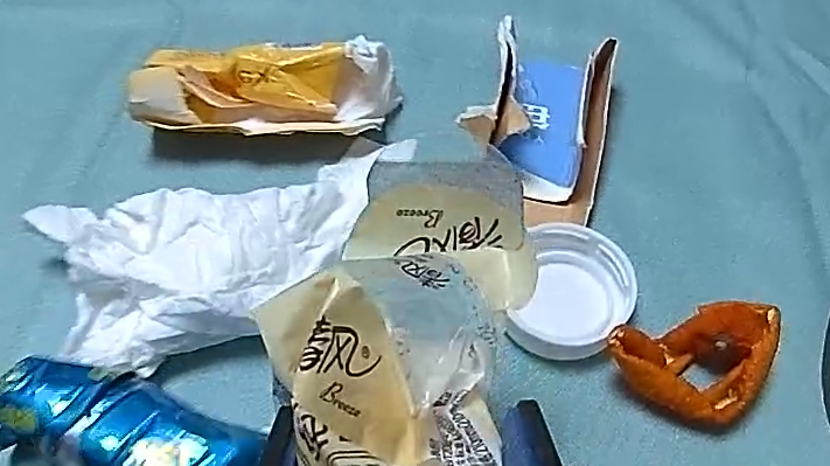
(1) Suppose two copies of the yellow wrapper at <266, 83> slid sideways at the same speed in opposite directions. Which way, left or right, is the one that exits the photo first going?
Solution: left
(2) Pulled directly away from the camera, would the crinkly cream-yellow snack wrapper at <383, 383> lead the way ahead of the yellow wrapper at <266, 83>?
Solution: no
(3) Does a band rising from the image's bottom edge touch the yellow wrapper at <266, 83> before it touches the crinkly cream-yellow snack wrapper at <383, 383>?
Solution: no
